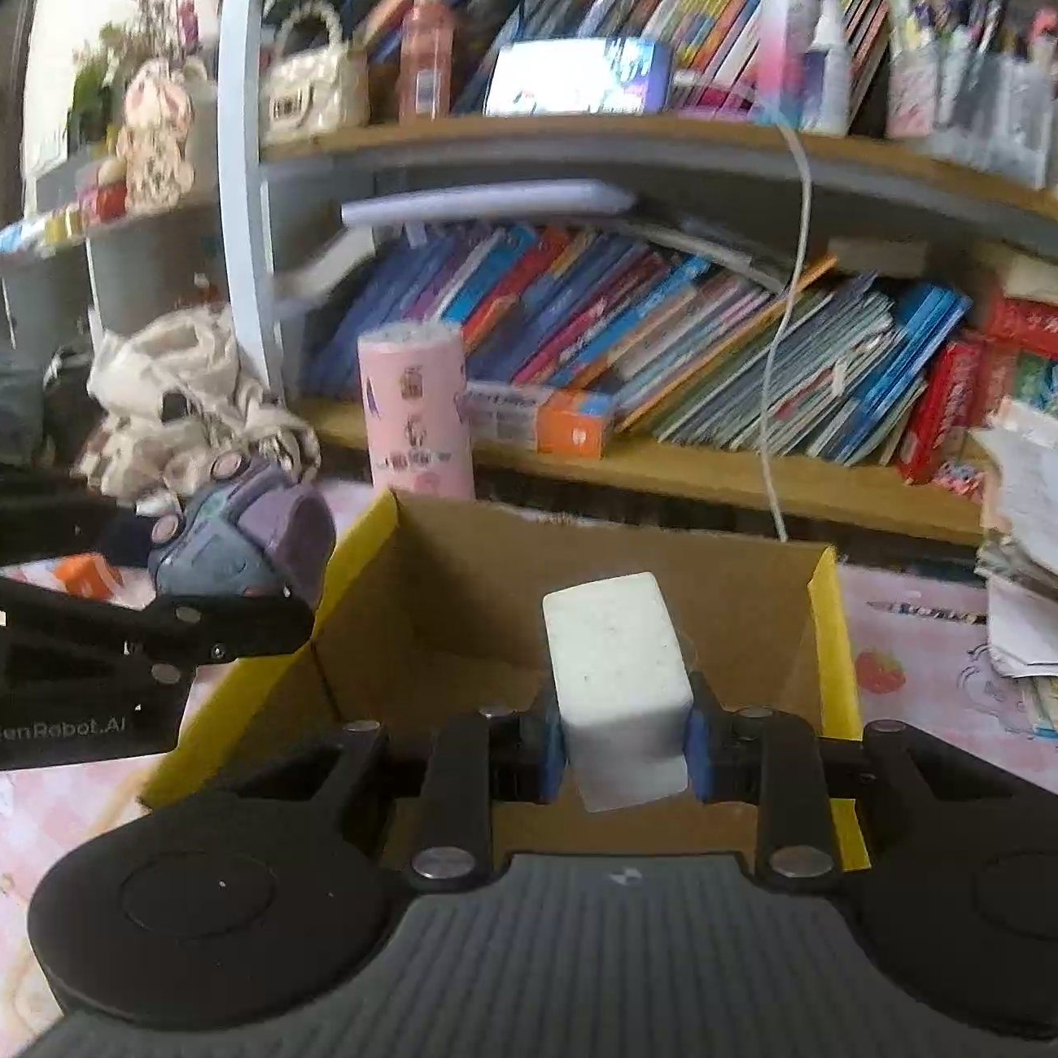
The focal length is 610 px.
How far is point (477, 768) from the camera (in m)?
0.08
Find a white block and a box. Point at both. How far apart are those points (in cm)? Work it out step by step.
White block: at (618, 684), depth ~ 11.6 cm
Box: at (826, 644), depth ~ 25.2 cm
Gap across the image ~ 9.2 cm
Depth gap = 25.2 - 11.6 = 13.6 cm
Distance = sqrt(gap across the image**2 + depth gap**2) = sqrt(9.2**2 + 13.6**2) = 16.4 cm
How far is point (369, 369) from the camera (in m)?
0.41
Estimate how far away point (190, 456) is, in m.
0.47
